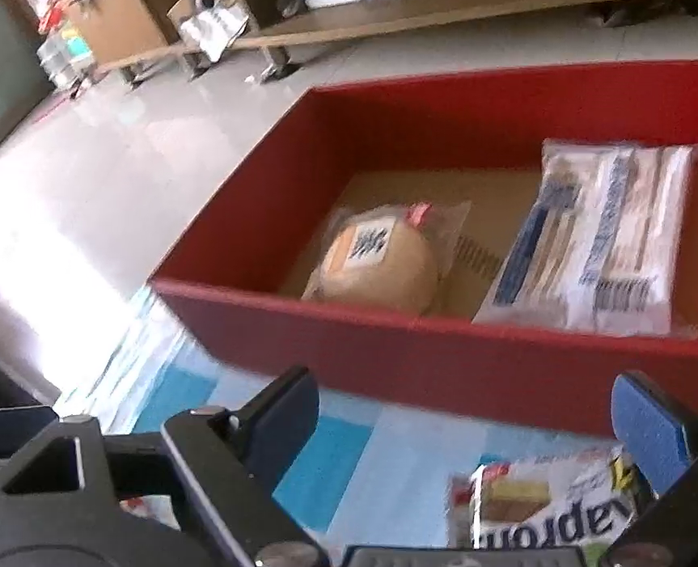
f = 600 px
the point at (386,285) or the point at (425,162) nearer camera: the point at (386,285)
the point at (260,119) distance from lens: 1.215 m
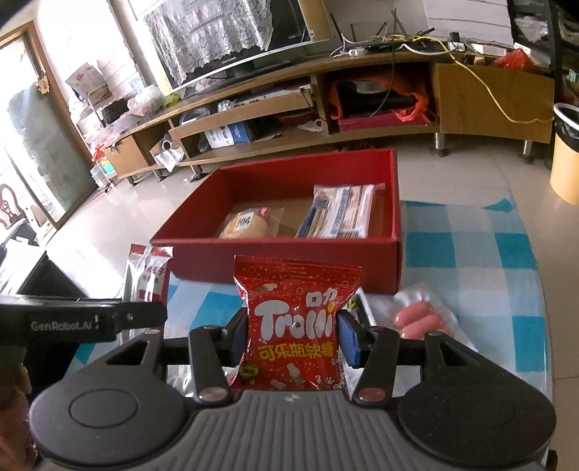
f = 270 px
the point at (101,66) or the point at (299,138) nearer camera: the point at (299,138)
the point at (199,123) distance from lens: 0.989 m
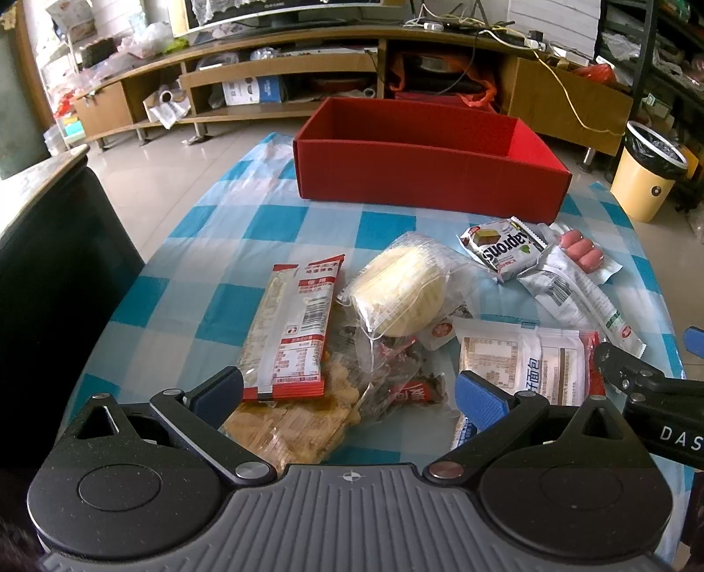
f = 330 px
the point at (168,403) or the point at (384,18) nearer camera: the point at (168,403)
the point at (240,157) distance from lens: 0.986 m
